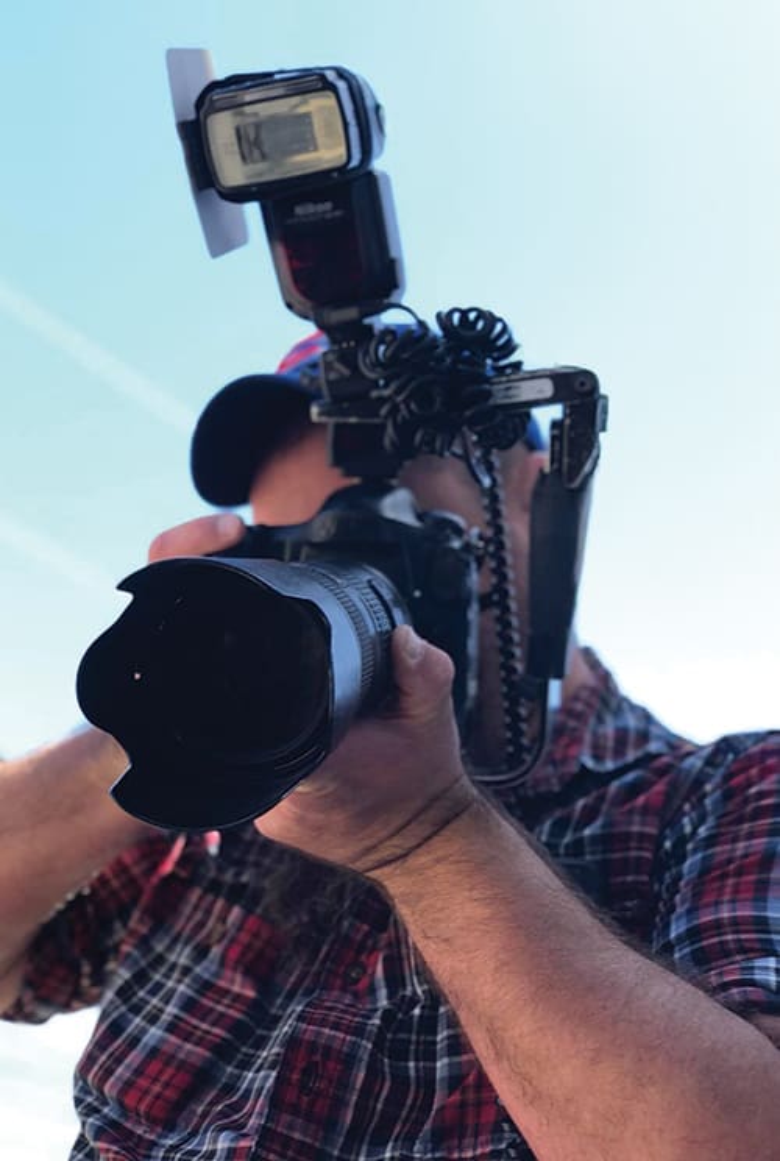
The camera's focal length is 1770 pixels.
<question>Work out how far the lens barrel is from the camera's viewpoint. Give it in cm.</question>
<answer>Depth: 74.2 centimetres.</answer>
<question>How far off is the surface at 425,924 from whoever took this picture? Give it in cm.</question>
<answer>Somewhere near 75.9 centimetres.</answer>
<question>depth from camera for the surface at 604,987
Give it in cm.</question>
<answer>The depth is 71.6 centimetres.</answer>
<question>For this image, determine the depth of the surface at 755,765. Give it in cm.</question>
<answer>Depth: 88.7 centimetres.</answer>
